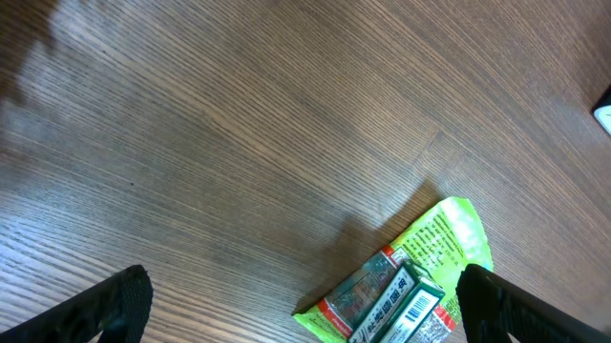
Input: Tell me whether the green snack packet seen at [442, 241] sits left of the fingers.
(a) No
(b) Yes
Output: (a) No
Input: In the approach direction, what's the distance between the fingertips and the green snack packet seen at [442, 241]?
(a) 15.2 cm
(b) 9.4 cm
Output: (a) 15.2 cm
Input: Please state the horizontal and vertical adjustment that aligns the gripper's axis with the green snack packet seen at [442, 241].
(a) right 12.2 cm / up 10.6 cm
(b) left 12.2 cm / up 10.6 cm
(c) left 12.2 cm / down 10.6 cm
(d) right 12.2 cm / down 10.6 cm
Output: (d) right 12.2 cm / down 10.6 cm
